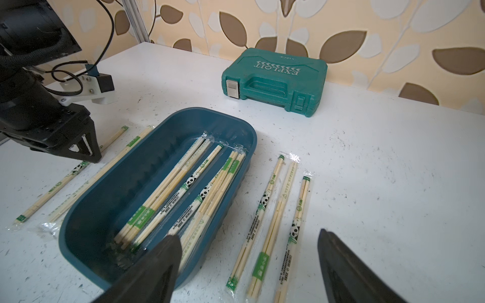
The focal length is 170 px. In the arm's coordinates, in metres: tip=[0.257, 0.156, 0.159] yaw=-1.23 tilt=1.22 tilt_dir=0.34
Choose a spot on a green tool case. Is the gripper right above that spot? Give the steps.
Green tool case: pixel (282, 80)
Spot straight below the gripper: (247, 286)
Error right in the image ≈ 0.086 m
Error up in the image ≈ 0.367 m
Image right, in the arm's axes = (cos(yaw), sin(yaw)) = (cos(-1.23), sin(-1.23)) = (0.334, -0.942)
Image up, in the arm's axes = (-sin(yaw), cos(yaw)) = (0.942, 0.334)
Move = error right * image right + error up * image up = 0.086 * (0.334, -0.942) + 0.367 * (0.942, 0.334) = (0.374, 0.042) m
New position = tip + move = (0.257, 0.156) + (0.374, 0.042) = (0.631, 0.198) m
Distance to move = sqrt(0.374^2 + 0.042^2) = 0.376 m
Lined up (within 0.02 m)? 0.376 >= 0.02, so no
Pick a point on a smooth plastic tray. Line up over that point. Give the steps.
Smooth plastic tray: pixel (106, 205)
Spot straight below the gripper: (247, 286)
Error right in the image ≈ -0.193 m
Error up in the image ≈ 0.078 m
Image right, in the arm's axes = (cos(yaw), sin(yaw)) = (cos(-1.23), sin(-1.23)) = (0.334, -0.942)
Image up, in the arm's axes = (-sin(yaw), cos(yaw)) = (0.942, 0.334)
Move = error right * image right + error up * image up = -0.193 * (0.334, -0.942) + 0.078 * (0.942, 0.334) = (0.009, 0.208) m
New position = tip + move = (0.257, 0.156) + (0.009, 0.208) = (0.266, 0.364) m
Distance to move = sqrt(0.009^2 + 0.208^2) = 0.208 m
Already lined up (within 0.02 m)? 0.208 >= 0.02, so no
